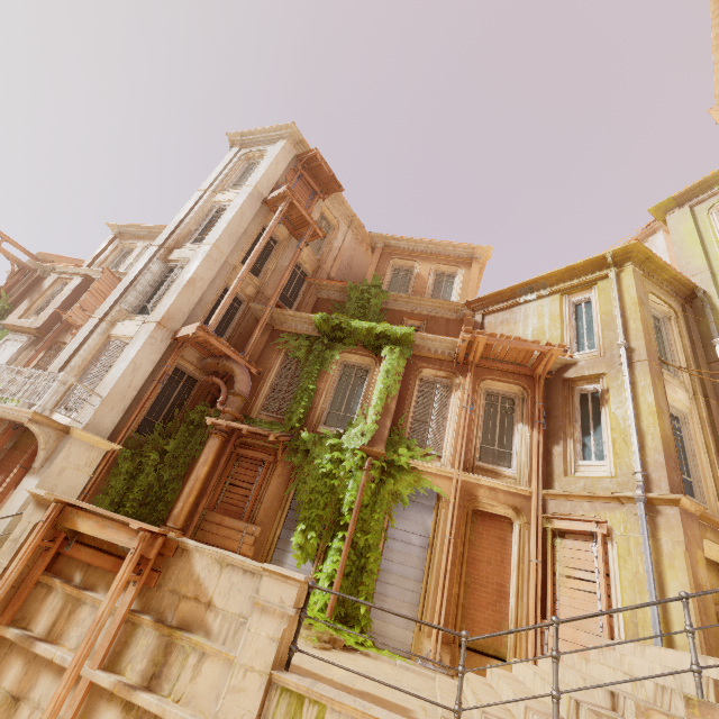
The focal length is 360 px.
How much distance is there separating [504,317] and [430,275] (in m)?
4.88

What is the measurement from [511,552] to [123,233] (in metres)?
27.0

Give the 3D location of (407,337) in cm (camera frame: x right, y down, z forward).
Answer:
(169, -78, 1273)

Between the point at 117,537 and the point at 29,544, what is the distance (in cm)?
135

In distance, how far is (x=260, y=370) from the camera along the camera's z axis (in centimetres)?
1295

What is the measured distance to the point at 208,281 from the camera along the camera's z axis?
43.9 feet

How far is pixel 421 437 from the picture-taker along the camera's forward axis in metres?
11.9

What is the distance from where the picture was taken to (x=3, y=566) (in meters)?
5.39

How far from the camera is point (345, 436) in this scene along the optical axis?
11.4 meters

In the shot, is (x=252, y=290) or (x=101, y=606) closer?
(x=101, y=606)

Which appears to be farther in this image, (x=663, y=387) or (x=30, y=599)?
(x=663, y=387)

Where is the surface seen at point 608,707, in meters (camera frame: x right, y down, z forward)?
(3.03, 4.24, 4.38)

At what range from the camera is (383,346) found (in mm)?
12977

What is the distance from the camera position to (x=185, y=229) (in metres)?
15.3

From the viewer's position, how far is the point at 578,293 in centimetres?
1345

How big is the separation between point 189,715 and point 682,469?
12.3 meters

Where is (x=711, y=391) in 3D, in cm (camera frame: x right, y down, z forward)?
(1089, 99, 1112)

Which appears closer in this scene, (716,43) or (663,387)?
(663,387)

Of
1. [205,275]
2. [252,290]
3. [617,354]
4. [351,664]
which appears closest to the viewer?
[351,664]

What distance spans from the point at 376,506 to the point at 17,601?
7460 millimetres

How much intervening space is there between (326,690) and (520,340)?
9969 mm

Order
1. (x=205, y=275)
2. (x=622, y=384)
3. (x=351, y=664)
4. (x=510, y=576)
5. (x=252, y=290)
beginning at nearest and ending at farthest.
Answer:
(x=351, y=664)
(x=510, y=576)
(x=622, y=384)
(x=205, y=275)
(x=252, y=290)

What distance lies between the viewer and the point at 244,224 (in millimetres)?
14977
